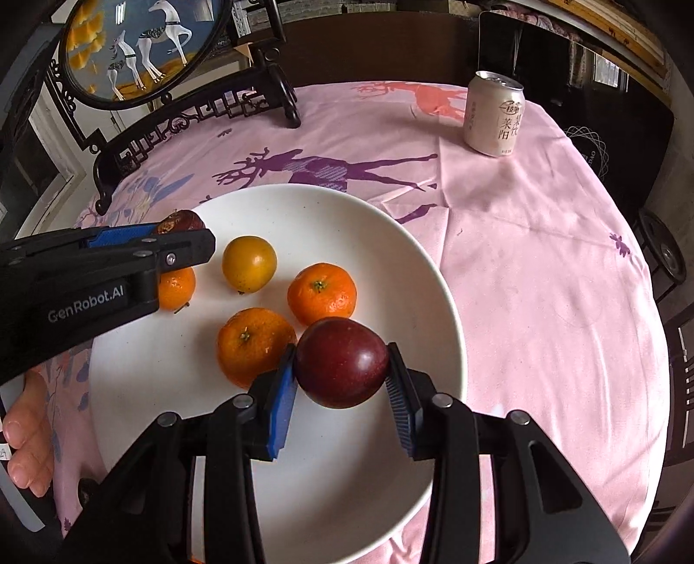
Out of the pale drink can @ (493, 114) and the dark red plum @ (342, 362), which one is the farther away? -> The pale drink can is more distant.
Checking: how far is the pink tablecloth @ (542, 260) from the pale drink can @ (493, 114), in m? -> Roughly 0.157 m in a straight line.
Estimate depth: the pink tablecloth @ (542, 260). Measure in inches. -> It's about 6.4 in away.
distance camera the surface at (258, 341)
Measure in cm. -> I'd say 12.3 cm.
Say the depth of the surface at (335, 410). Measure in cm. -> 13.4 cm from the camera.
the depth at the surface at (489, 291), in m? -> Maybe 0.159 m.
